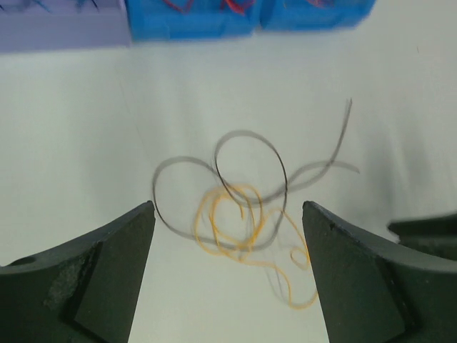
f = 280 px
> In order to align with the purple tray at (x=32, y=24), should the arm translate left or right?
left
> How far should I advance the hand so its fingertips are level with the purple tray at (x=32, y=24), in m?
0.214 meters
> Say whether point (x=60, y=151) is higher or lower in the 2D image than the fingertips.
higher
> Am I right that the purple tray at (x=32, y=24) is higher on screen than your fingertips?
yes
